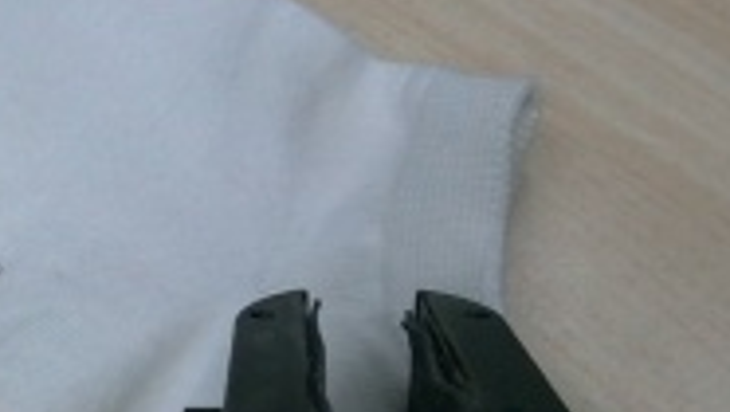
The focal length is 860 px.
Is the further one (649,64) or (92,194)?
(649,64)

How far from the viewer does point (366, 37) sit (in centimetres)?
14.4

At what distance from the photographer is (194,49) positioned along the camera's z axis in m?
0.13

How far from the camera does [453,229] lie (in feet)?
0.33

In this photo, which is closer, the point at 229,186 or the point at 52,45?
the point at 229,186

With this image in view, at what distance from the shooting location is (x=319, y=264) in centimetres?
10.1

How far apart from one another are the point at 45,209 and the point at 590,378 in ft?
0.25

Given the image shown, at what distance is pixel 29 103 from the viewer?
127 mm

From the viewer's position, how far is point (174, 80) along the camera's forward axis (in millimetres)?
123

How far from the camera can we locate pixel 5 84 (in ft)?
0.44

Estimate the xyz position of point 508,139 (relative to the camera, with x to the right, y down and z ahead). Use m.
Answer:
(0.019, -0.009, 0.118)

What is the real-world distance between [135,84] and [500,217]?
5.5 centimetres

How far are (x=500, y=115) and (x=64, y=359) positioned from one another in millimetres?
67

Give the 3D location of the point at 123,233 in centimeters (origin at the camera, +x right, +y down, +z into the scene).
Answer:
(-3.1, 0.4, 10.8)

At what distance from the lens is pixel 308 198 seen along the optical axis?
0.352ft

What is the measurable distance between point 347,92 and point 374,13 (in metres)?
0.03

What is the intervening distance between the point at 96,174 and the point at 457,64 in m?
0.06

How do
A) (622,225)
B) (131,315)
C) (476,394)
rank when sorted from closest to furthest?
(476,394) < (131,315) < (622,225)

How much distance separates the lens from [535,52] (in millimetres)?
142

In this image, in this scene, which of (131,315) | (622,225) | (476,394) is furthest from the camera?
(622,225)

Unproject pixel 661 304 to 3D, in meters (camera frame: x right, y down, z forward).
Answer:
(0.041, 0.014, 0.121)
